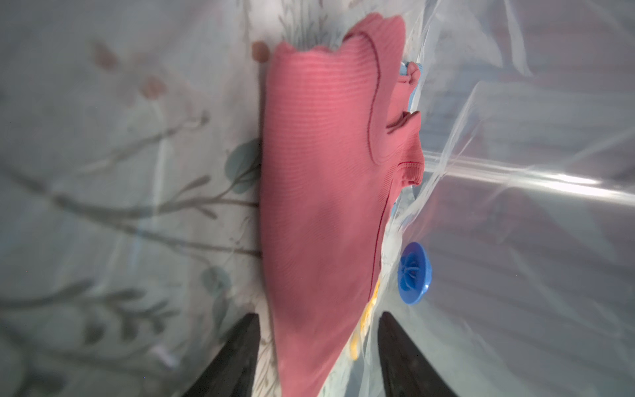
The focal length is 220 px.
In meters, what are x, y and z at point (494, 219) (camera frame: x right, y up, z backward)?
(0.430, -0.047, -0.539)

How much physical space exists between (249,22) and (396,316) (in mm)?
568

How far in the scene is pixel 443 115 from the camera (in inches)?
20.08

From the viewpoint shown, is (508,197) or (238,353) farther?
(508,197)

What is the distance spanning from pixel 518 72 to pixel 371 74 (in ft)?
1.540

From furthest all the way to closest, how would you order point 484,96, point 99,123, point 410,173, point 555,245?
point 555,245 > point 484,96 > point 410,173 > point 99,123

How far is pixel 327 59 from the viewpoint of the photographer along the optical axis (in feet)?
0.217

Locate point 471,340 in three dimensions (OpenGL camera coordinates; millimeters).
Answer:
(313, -271, -452)

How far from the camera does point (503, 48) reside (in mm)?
361

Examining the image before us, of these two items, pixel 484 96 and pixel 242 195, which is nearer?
pixel 242 195

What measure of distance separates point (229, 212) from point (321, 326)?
9.5cm

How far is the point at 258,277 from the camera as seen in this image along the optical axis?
0.091 m

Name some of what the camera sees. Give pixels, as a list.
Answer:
- round blue valve cap (414, 273)

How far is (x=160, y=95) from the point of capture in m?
0.047

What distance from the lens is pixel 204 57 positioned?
0.175 feet

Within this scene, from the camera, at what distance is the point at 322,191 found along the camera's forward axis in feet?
0.297

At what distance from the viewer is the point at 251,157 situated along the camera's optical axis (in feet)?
0.237

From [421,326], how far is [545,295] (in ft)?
0.825
